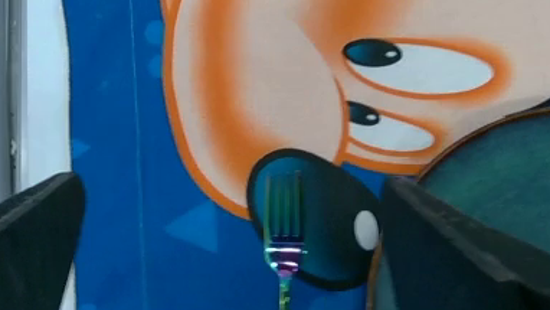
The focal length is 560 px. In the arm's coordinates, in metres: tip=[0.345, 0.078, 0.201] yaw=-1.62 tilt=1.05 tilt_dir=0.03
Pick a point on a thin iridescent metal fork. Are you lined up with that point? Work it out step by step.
Thin iridescent metal fork: at (284, 248)
Spot straight below the gripper: (285, 200)
Error right in the picture ≈ -0.001 m
Error up in the picture ≈ -0.027 m
Picture right, in the arm's axes = (cos(yaw), sin(yaw)) = (cos(-1.62), sin(-1.62)) = (-0.049, -0.999)
Picture up, in the arm's axes = (-sin(yaw), cos(yaw)) = (0.999, -0.049)
Move = error right × picture right + error up × picture up = -0.001 × (-0.049, -0.999) + (-0.027) × (0.999, -0.049) = (-0.027, 0.002) m
Target = tip + move = (0.345, 0.078) + (-0.027, 0.002) = (0.318, 0.080) m
Distance to move = √((-0.027)² + 0.002²) = 0.027 m
Lined up (within 0.02 m)? 0.027 ≥ 0.02, so no
